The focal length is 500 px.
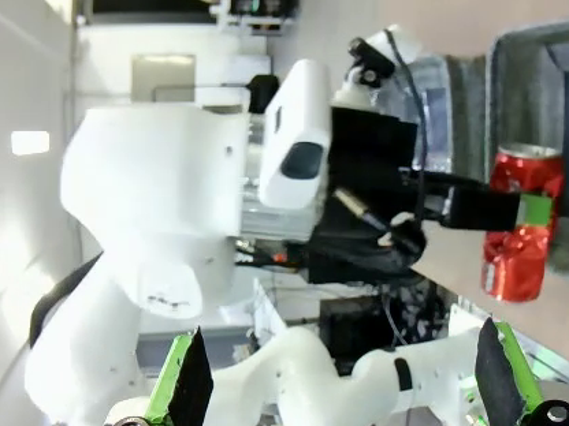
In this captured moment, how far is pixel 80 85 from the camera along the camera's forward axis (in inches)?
205.29

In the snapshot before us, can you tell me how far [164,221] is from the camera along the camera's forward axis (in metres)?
0.327

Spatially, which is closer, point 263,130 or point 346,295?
point 263,130

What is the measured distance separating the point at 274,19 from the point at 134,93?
1846mm

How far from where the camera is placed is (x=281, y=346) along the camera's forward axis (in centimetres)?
81.6

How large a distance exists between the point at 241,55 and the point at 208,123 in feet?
17.992

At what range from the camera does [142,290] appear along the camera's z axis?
1.202 ft

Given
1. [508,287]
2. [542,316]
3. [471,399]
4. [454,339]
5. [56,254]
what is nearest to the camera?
[508,287]

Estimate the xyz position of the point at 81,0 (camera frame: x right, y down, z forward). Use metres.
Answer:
(-2.376, -2.455, 5.162)

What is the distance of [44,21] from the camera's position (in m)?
4.010

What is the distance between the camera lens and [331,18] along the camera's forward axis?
355.8 centimetres

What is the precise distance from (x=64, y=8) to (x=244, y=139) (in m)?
5.659

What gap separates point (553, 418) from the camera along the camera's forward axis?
8.9 cm

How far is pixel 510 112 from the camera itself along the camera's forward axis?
48.7 cm

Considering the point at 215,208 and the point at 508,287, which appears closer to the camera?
the point at 215,208

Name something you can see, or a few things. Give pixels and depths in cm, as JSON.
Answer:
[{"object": "held can", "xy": [517, 261], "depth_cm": 36.5}]

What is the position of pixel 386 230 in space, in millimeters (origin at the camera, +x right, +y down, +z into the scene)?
(63, 11, 306)

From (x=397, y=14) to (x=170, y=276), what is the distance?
691 mm
